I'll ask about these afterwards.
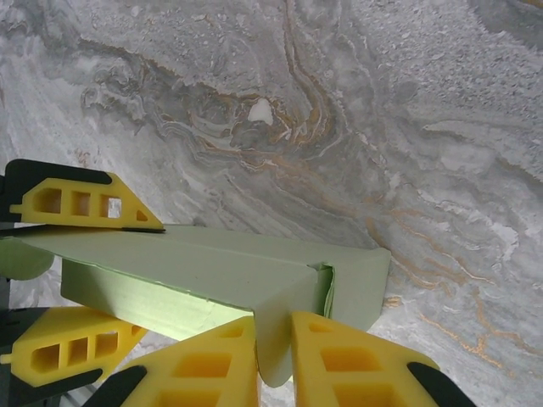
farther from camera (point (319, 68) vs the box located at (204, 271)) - Point (319, 68).
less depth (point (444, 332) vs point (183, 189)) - Point (444, 332).
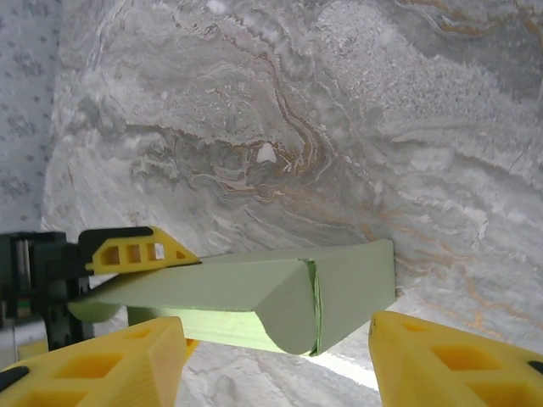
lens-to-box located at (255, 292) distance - 12.8cm.
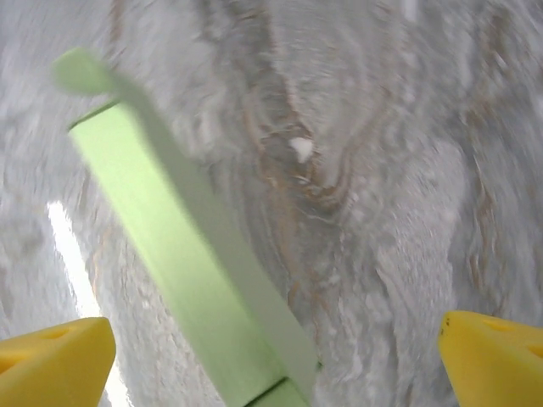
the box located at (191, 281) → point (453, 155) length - 24.0cm.
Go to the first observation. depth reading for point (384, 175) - 19.5cm.
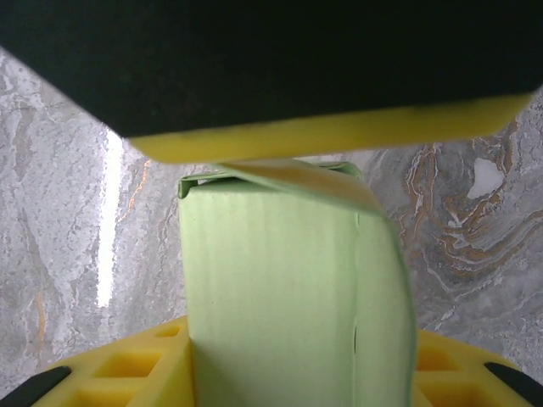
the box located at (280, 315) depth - 6.6cm.
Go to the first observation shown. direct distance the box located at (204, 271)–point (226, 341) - 3.4cm.
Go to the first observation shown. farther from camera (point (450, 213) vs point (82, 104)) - Point (82, 104).
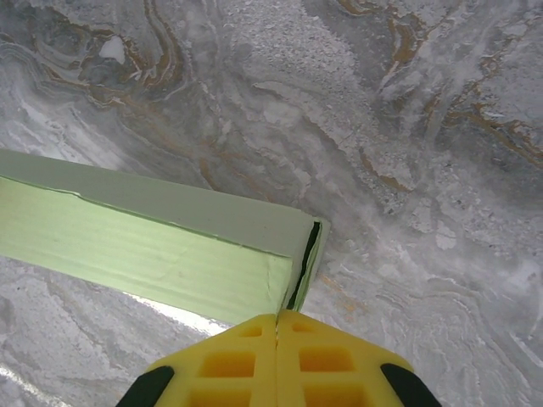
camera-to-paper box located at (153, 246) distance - 10.2cm.
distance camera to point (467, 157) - 19.3cm.
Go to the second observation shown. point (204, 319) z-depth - 13.3cm.
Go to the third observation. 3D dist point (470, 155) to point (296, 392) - 24.2cm.
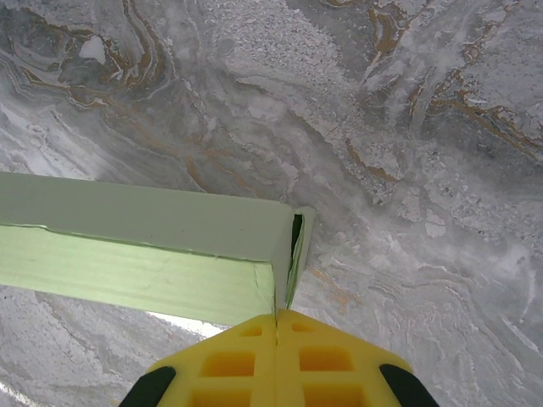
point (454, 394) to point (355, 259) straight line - 9.6cm.
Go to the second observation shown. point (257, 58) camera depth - 30.3cm.
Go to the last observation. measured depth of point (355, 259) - 20.2cm.
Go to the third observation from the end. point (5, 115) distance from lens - 16.3cm.
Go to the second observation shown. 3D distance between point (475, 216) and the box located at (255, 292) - 14.1cm.
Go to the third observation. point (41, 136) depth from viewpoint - 25.8cm.
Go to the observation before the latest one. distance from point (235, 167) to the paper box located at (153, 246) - 12.4cm.
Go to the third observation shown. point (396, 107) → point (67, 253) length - 28.3cm.
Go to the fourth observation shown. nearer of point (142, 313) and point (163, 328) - Point (163, 328).
